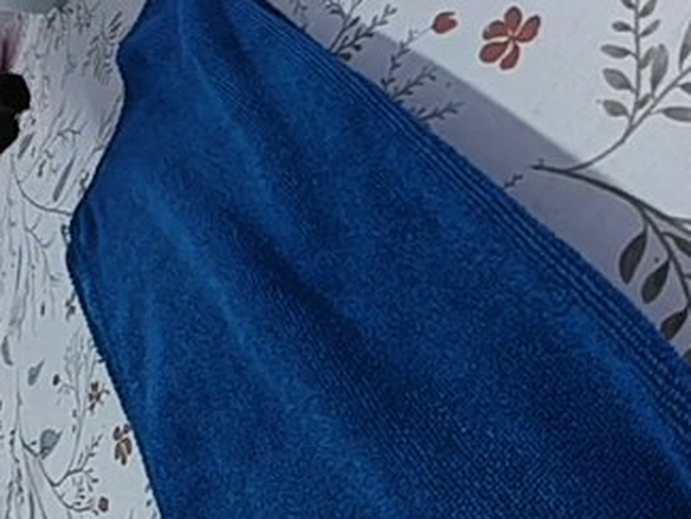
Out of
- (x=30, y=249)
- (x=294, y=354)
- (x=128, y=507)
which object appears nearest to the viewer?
(x=294, y=354)

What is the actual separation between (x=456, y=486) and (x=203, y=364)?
10.3 cm

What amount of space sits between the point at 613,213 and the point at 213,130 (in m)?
0.148

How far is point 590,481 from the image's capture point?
12.0 cm

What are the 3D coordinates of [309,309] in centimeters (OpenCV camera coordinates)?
(-0.9, 1.3, 18.3)

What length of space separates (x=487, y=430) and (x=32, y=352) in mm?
296

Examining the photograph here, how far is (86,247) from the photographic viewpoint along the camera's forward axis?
0.304 m

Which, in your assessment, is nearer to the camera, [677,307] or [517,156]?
[677,307]

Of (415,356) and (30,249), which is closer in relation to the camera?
(415,356)

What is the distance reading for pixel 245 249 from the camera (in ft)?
0.683

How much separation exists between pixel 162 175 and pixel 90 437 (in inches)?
4.53

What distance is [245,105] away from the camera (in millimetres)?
224

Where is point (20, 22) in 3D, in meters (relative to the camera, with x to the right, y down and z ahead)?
(-0.302, -0.215, 0.599)

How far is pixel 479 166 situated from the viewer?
0.162 meters

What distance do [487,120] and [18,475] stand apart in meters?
0.317

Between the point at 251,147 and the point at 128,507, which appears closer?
the point at 251,147

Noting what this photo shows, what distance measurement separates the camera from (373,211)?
0.175m

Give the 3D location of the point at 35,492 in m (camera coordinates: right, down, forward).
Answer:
(-0.157, 0.114, 0.328)

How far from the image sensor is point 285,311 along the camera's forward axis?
0.188 m

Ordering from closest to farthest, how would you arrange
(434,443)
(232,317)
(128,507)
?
1. (434,443)
2. (232,317)
3. (128,507)

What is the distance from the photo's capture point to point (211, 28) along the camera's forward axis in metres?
0.250

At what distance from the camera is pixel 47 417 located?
32.8 cm
